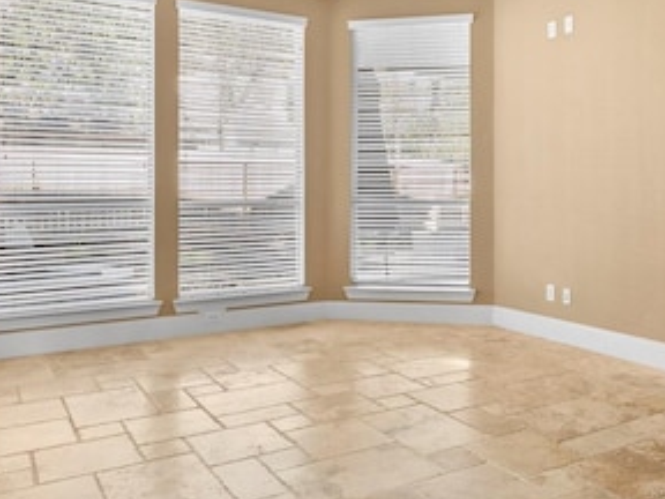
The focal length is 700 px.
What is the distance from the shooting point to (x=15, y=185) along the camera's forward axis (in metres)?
5.01

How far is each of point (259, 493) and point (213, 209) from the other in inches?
126

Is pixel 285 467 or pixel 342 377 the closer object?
pixel 285 467

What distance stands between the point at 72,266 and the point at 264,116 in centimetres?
183

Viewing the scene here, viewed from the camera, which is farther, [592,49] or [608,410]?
[592,49]

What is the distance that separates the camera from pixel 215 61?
559cm

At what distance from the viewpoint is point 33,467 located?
3.21m

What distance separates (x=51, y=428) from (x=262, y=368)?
4.27ft

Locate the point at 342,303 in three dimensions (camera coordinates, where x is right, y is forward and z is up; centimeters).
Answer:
(12, 611, -44)

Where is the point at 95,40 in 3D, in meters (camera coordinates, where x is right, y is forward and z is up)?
(-1.67, 5.14, 1.51)

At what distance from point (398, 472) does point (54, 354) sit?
3.07m

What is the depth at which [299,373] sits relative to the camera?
4485mm

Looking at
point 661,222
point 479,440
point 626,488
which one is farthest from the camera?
point 661,222

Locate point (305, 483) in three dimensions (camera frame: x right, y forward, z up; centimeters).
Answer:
(-9, 290, -90)

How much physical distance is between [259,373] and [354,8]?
3.19 metres

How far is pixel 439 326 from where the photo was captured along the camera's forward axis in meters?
5.73

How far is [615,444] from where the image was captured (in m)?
3.15

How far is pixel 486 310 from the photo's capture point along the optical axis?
5.74m

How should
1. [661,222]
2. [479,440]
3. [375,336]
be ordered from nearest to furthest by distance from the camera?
[479,440] → [661,222] → [375,336]

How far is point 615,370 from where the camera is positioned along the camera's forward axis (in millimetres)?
4317

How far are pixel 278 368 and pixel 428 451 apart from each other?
1.62 m

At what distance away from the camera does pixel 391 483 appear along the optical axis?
9.37ft
